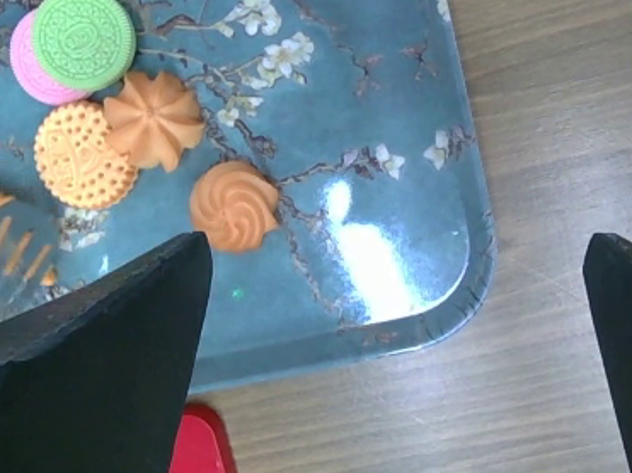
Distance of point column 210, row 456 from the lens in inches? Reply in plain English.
12.6 inches from the camera.
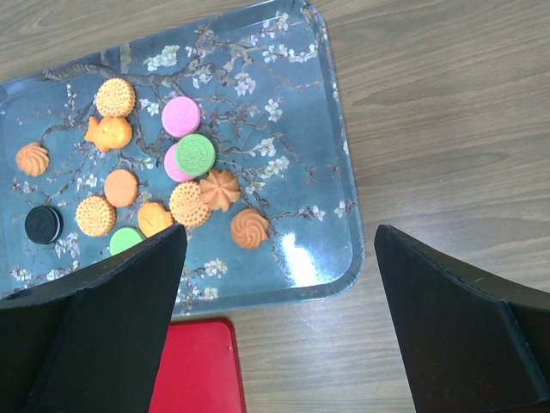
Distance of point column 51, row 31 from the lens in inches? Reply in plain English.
16.2 inches from the camera.
